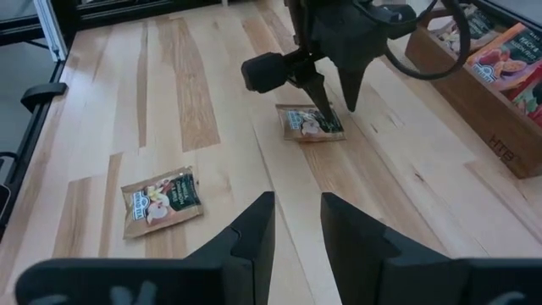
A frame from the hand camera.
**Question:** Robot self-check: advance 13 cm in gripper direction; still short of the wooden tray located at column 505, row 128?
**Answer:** Yep

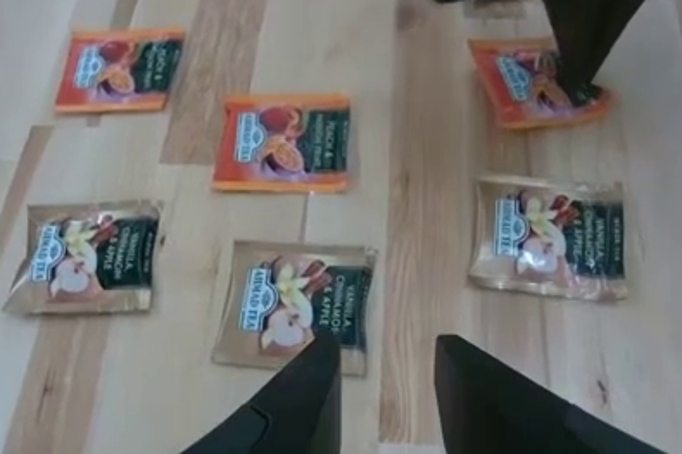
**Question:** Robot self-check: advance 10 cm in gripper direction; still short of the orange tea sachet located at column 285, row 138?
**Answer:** Yep

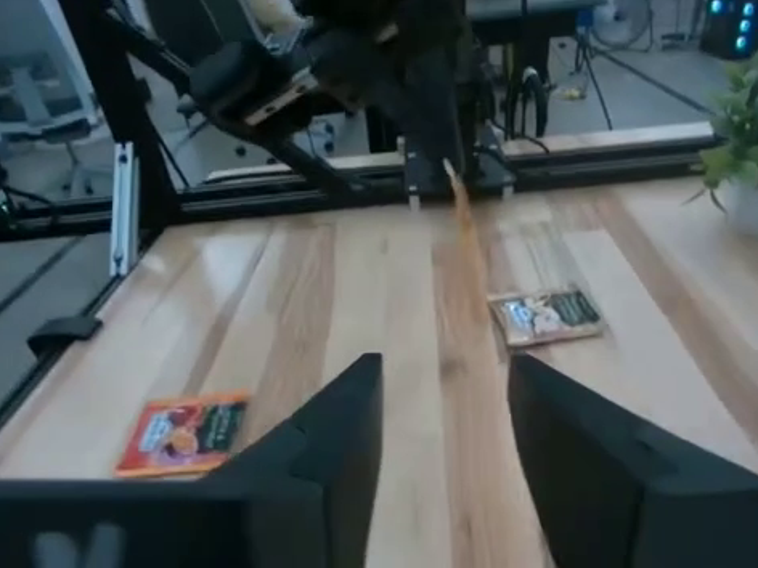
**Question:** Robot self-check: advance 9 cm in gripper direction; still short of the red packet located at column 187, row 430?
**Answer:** Yep

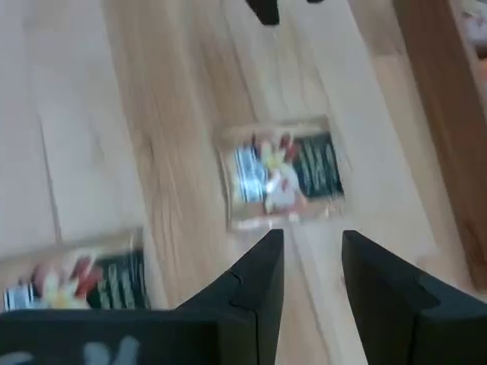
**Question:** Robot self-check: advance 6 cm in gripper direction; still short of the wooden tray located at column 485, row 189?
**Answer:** Yep

